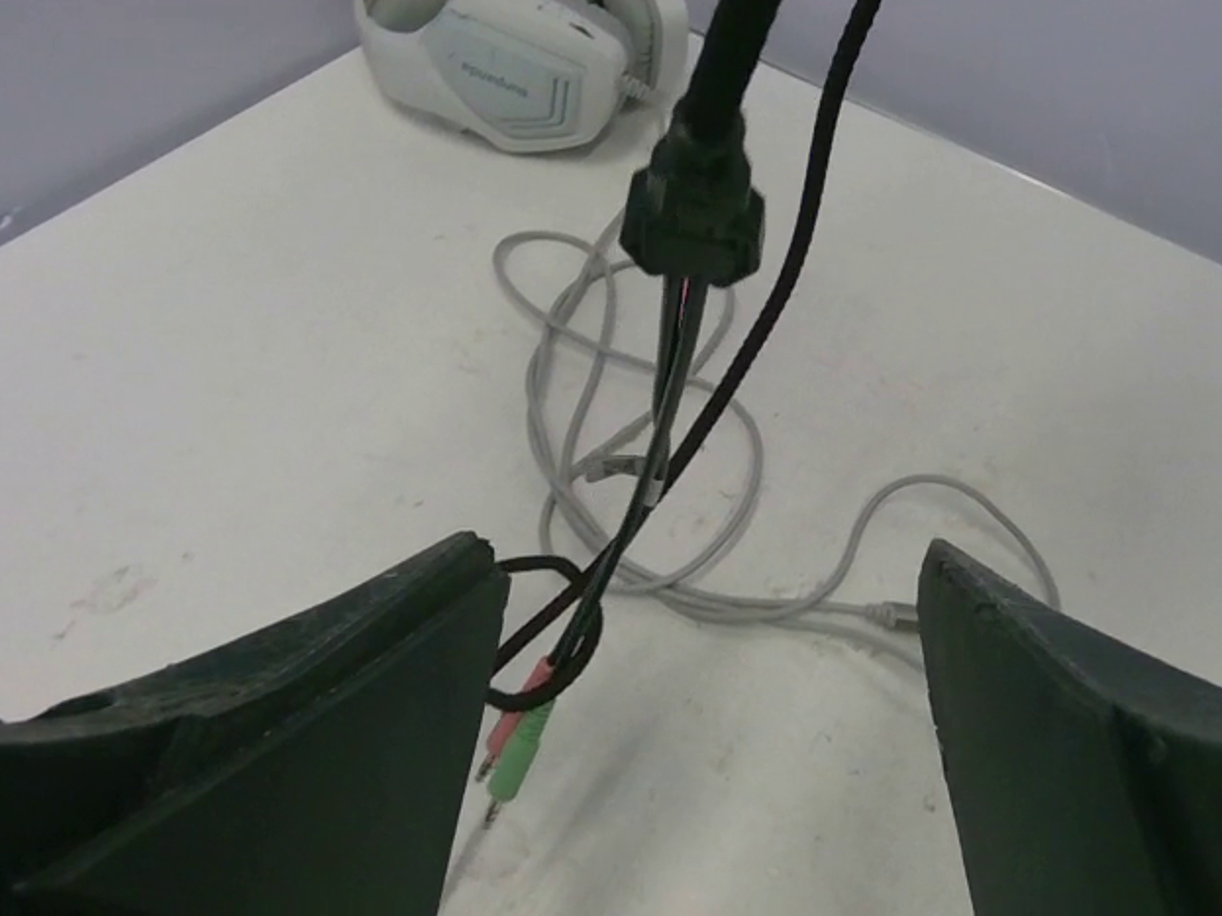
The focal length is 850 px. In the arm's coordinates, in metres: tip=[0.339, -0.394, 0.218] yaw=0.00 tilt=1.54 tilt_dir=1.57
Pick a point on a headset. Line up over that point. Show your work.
Headset: pixel (512, 53)
Where the gripper would land: (650, 835)
Error right in the image ≈ -0.103 m
Error up in the image ≈ 0.370 m
Image right, in the arm's axes = (cos(yaw), sin(yaw)) = (cos(0.00), sin(0.00)) = (1.000, 0.000)
Image up, in the arm's axes = (-sin(yaw), cos(yaw)) = (0.000, 1.000)
Move = error right × image right + error up × image up = -0.103 × (1.000, 0.000) + 0.370 × (0.000, 1.000) = (-0.103, 0.370) m
New position = tip + move = (0.339, -0.394) + (-0.103, 0.370) = (0.236, -0.024) m
Distance to move = √((-0.103)² + 0.370²) = 0.384 m
Lined up already (within 0.02 m)? 0.384 ≥ 0.02, so no
